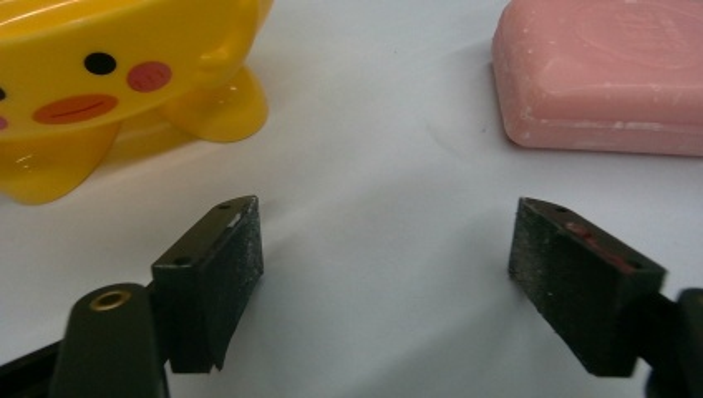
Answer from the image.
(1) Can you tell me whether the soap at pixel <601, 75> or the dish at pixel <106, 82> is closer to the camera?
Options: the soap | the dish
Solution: the dish
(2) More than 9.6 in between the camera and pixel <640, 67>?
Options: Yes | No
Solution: No
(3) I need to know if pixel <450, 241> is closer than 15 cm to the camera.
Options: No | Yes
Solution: Yes
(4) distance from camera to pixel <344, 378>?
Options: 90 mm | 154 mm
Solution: 90 mm
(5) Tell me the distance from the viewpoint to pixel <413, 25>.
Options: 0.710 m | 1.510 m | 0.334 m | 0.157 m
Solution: 0.157 m
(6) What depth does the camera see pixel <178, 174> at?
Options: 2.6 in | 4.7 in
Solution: 4.7 in
